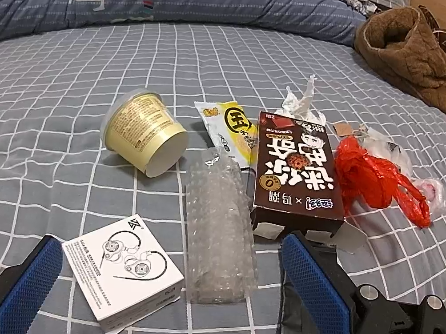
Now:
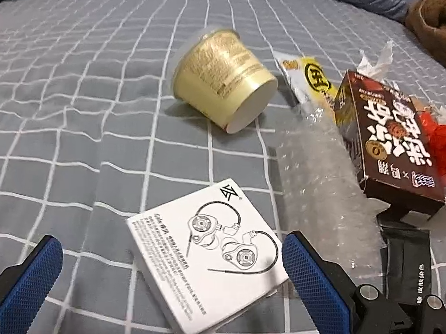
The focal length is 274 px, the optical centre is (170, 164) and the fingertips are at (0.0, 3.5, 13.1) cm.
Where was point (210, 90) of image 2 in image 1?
[130, 145]
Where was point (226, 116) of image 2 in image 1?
[144, 164]
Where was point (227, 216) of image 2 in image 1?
[130, 241]
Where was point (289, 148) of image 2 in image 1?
[191, 187]
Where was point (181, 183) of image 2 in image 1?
[109, 218]
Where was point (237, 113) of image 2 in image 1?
[150, 162]
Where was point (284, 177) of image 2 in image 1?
[187, 210]
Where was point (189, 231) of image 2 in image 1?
[103, 251]
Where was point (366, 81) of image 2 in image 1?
[277, 120]
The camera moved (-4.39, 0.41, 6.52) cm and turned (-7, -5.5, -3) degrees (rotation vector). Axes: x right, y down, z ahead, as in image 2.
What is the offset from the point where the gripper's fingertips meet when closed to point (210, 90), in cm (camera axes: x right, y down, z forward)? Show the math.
Match in image 1: (130, 145)
Lens distortion: small
Without the rotation = (130, 145) rotated by (7, 5.5, 3) degrees = (158, 110)
Parallax in x = 158 - 210 = -52 px
Pixels from centre = 158 - 170 = -12 px
Depth = (focal length * move right - pixels from centre * move ahead) / parallax = (274 * (-4.39) - (-12) * 6.52) / (-52) = (-1202.86 - (-78.24)) / (-52) = -1124.62 / (-52) = 21.6 cm
Right of the camera: about 3.2 cm
Down from the camera: about -6.0 cm
From the fingertips = (right, down, depth) - fingertips = (3.2, -6.0, 21.6) - (0.0, 3.5, 13.1) = (3.2, -9.5, 8.5) cm
Between the fingers? no
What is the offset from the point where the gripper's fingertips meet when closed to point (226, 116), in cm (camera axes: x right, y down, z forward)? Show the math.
Match in image 1: (144, 164)
Lens distortion: small
Without the rotation = (144, 164) rotated by (7, 5.5, 3) degrees = (171, 130)
Parallax in x = 171 - 226 = -55 px
Pixels from centre = 171 - 170 = 1 px
Depth = (focal length * move right - pixels from centre * move ahead) / parallax = (274 * (-4.39) - 1 * 6.52) / (-55) = (-1202.86 - 6.52) / (-55) = -1209.38 / (-55) = 22.0 cm
Right of the camera = (x - centre x) * depth / focal length = (226 - 170) * 22.0 / 274 = 4.5 cm
Down from the camera = (y - centre y) * depth / focal length = (116 - 164) * 22.0 / 274 = -3.9 cm
From the fingertips = (right, down, depth) - fingertips = (4.5, -3.9, 22.0) - (0.0, 3.5, 13.1) = (4.5, -7.4, 8.9) cm
Between the fingers? no
